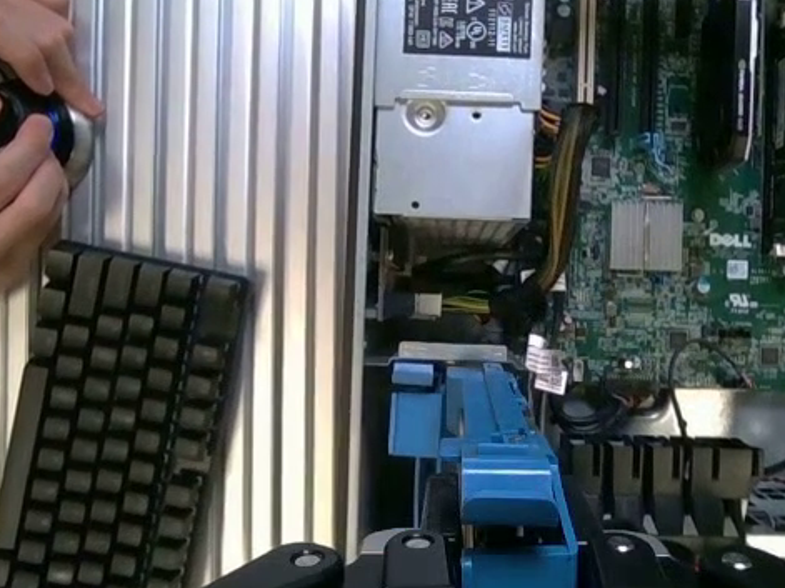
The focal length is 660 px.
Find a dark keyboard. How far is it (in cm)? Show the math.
Position in the image: (127, 378)
Edges: (6, 463), (199, 502)
Span in pixels = sqrt((199 - 6)**2 + (502 - 463)**2) = 197 px
True span ~ 11.9 cm
Depth = focal length * true span / span in pixels = 660 * 11.9 / 197 = 39.9 cm
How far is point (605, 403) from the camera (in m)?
0.41
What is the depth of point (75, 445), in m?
0.40
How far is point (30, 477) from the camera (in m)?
0.40
